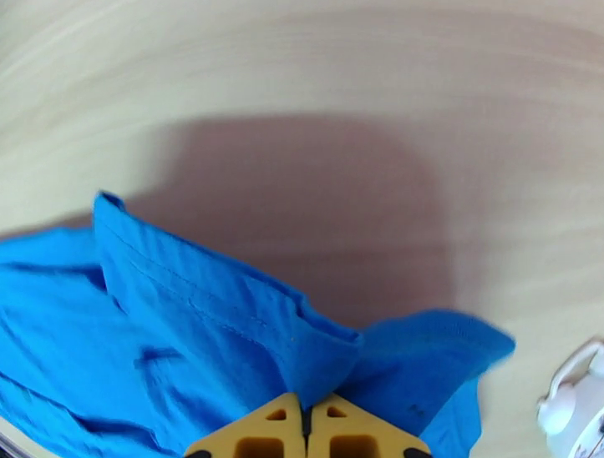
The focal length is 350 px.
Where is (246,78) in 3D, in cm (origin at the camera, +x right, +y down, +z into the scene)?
(-3.2, -8.8, 19.2)

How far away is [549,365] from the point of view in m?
0.175

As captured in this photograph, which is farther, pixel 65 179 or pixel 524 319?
pixel 65 179

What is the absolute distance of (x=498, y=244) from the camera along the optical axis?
17.7 centimetres

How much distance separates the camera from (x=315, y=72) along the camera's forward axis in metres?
0.186

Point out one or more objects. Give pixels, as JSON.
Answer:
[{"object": "shirt", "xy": [207, 323]}]

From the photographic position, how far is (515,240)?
17.5cm

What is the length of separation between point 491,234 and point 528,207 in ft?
0.098

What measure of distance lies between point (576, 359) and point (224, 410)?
0.246 metres

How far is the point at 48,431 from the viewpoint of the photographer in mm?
256

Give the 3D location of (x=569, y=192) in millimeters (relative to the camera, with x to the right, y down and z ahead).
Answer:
(164, -23, 166)

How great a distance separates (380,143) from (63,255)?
0.781 ft

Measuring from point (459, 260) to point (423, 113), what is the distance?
84mm

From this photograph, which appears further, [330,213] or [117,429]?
[117,429]

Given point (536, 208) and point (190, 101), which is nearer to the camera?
point (536, 208)

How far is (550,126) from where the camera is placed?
16.4 centimetres

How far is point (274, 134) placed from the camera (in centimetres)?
19.2

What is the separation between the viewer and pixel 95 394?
0.764 feet
